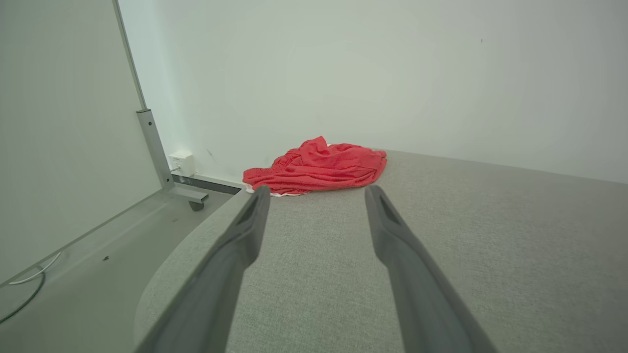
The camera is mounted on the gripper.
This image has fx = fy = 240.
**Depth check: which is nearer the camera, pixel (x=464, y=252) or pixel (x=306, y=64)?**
Pixel (x=464, y=252) sits closer.

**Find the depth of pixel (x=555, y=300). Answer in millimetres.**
I'd estimate 216 mm.

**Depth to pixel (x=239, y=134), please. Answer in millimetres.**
I'd say 865 mm.

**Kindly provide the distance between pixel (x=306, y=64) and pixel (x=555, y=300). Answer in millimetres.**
Best guess: 712 mm.

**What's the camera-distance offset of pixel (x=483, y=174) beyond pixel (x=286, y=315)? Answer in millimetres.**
Roughly 196 mm.

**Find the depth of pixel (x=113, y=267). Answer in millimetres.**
Approximately 684 mm.

